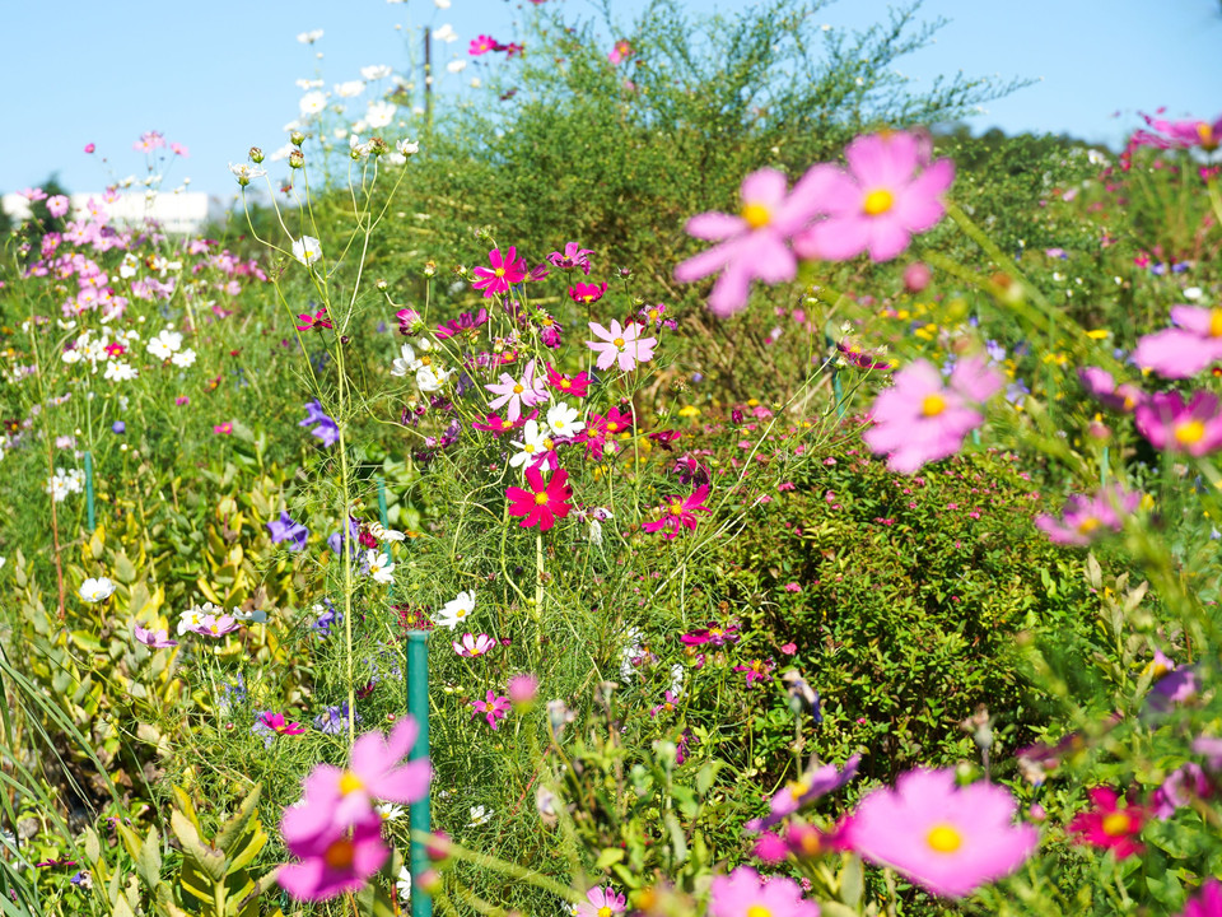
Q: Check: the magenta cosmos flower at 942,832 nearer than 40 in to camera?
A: Yes
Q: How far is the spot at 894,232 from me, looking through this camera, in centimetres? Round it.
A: 55 cm
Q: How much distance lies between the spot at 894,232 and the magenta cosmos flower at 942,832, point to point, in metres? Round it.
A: 0.24 m
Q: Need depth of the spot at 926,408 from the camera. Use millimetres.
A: 576 mm
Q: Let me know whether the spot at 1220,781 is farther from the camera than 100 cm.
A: No
